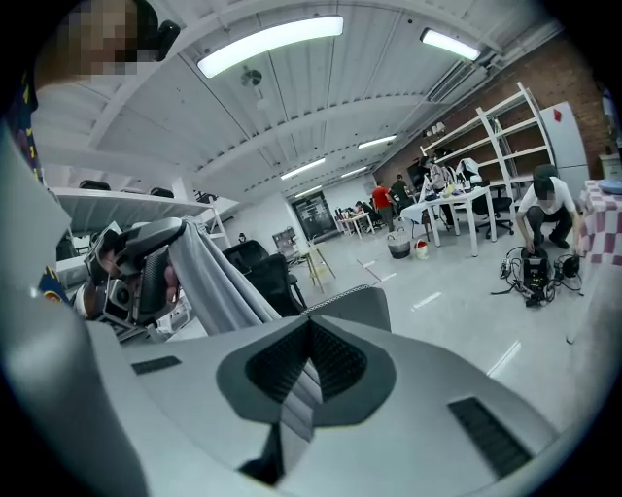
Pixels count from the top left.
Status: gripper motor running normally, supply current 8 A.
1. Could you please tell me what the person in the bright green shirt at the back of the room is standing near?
The shirt at the back is actually red rather than bright green, and the person wearing it is near some tables.
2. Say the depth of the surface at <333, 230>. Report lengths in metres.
5.34
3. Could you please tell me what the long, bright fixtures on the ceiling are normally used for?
Lighting the room
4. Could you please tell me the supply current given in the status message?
The supply current is 8 A.
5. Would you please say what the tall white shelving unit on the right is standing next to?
A brick wall
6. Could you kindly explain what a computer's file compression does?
It reduces the amount of storage space that a file takes up.
